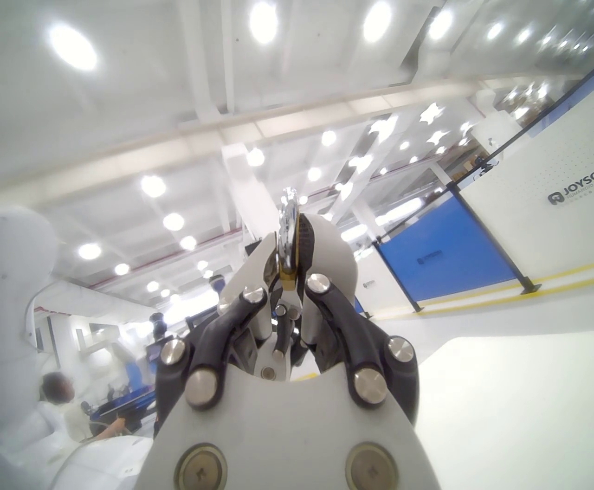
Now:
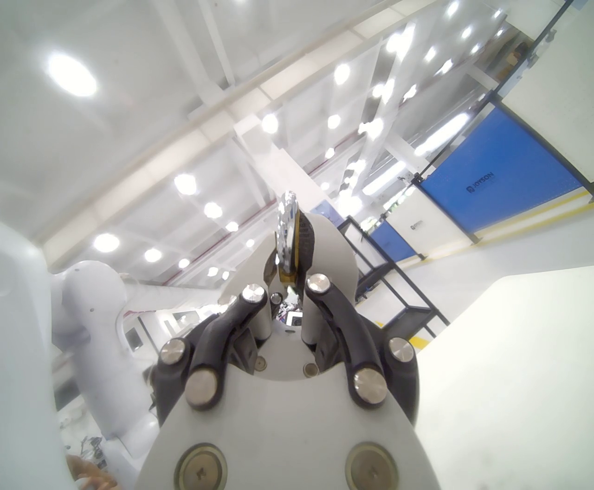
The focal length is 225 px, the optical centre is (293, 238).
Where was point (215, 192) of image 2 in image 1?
[182, 204]
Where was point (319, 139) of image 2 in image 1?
[296, 185]
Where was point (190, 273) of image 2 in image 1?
[126, 282]
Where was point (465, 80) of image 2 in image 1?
[427, 173]
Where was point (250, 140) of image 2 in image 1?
[233, 165]
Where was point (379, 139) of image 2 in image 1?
[348, 201]
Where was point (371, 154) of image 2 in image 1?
[339, 211]
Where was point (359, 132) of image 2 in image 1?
[335, 188]
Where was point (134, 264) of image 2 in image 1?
[63, 256]
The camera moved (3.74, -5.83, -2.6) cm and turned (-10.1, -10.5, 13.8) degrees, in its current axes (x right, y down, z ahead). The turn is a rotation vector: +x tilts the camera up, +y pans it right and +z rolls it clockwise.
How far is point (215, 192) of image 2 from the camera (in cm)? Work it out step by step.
In image 1: (182, 204)
Lens distortion: small
With the camera's turn undone = (182, 204) rotated by (10.1, 10.5, -13.8) degrees = (217, 188)
Shift in y = 188 - 192 = -4 px, too small to triangulate
Estimated depth ≈ 495.6 cm
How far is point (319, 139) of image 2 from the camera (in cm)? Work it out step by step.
In image 1: (296, 185)
Lens distortion: small
With the camera's turn undone = (296, 185) rotated by (10.1, 10.5, -13.8) degrees = (320, 136)
Shift in y = 136 - 139 = -3 px, too small to triangulate
Estimated depth ≈ 538.2 cm
